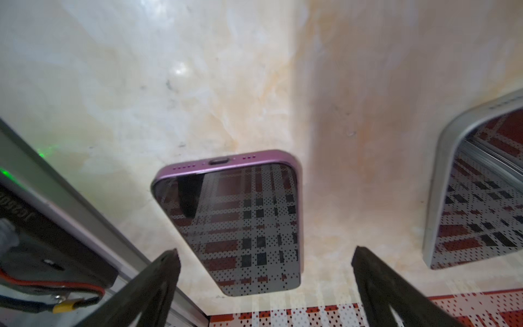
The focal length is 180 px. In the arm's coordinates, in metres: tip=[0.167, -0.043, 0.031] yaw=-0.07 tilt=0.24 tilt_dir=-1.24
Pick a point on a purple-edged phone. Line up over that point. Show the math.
Purple-edged phone: pixel (229, 200)
Going straight down, the gripper lands at: (260, 221)
Error right in the image ≈ -0.017 m
Error up in the image ≈ 0.020 m
Image right, in the arm's axes = (cos(yaw), sin(yaw)) = (cos(-0.07), sin(-0.07)) = (0.998, -0.070)
Image up, in the arm's axes = (-sin(yaw), cos(yaw)) = (0.070, 0.998)
Move = error right × image right + error up × image up = -0.017 × (0.998, -0.070) + 0.020 × (0.070, 0.998) = (-0.016, 0.021) m
Target = tip + move = (0.167, -0.043) + (-0.016, 0.021) = (0.151, -0.022) m
Distance to move = √((-0.016)² + 0.021²) = 0.026 m
Lined up already (within 0.02 m)? 0.026 ≥ 0.02, so no
